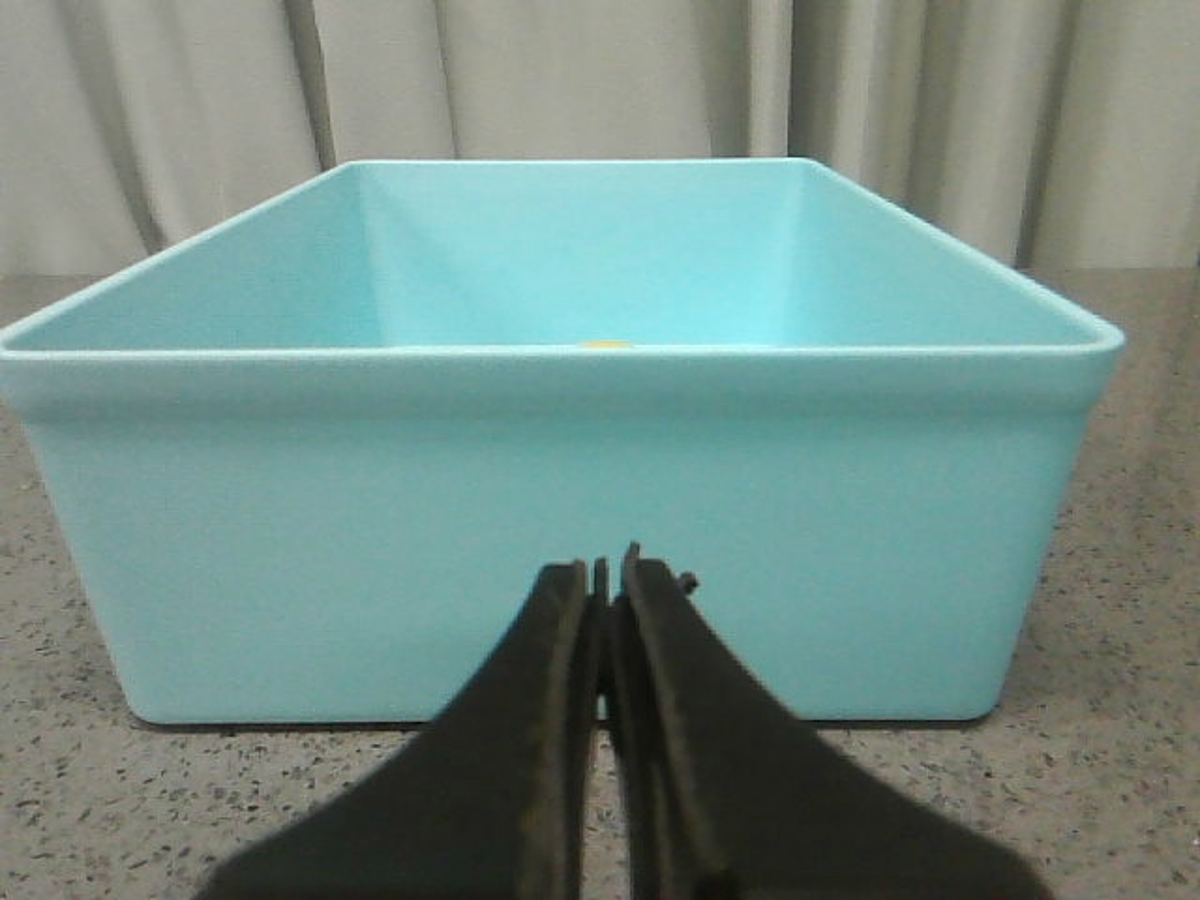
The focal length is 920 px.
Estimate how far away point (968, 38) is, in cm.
64.9
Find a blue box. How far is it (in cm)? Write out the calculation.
Position in the image: (323, 430)
Edges: (33, 443), (1079, 437)
Span in the image = sqrt((1079 - 33)**2 + (443 - 437)**2) = 1046 px
Real span ~ 21.8 cm
Depth = focal length * real span / span in the image = 920 * 21.8 / 1046 = 19.2 cm
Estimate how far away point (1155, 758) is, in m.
0.220
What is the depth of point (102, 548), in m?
0.204
